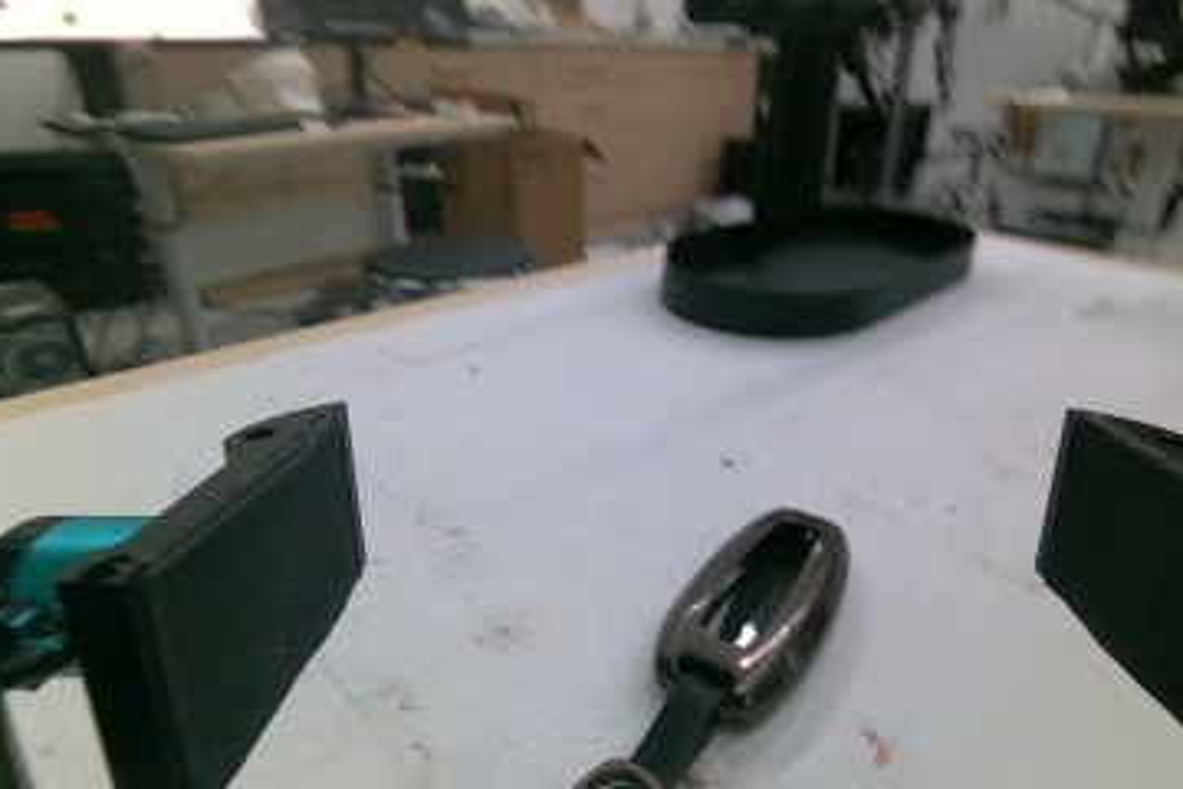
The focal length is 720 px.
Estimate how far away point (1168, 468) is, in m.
0.077
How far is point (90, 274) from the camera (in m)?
2.211
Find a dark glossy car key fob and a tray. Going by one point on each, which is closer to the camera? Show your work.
Dark glossy car key fob: at (750, 616), depth ≈ 19.5 cm
Tray: at (741, 300), depth ≈ 42.3 cm
Comparison: 19.5 < 42.3
Answer: dark glossy car key fob
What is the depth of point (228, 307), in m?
2.288
